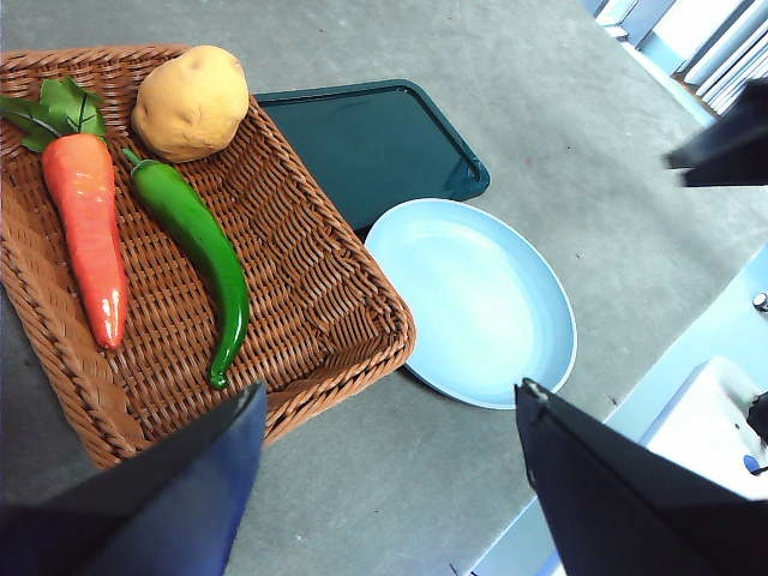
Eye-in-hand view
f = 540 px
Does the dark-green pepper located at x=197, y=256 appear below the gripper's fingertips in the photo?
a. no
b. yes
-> a. no
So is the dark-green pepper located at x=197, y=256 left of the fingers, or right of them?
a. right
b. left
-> b. left
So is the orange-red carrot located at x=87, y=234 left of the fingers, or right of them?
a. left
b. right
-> a. left
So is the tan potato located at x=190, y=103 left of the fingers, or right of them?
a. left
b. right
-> a. left
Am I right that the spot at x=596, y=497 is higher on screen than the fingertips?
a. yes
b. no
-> b. no
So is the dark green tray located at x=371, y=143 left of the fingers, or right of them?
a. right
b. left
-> b. left
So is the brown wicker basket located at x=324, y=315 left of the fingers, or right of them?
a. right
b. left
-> b. left
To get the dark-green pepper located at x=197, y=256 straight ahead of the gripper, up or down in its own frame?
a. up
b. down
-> b. down
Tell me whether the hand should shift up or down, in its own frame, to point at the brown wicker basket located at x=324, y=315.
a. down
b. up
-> a. down
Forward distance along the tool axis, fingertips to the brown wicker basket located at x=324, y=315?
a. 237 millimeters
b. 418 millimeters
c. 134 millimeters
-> a. 237 millimeters
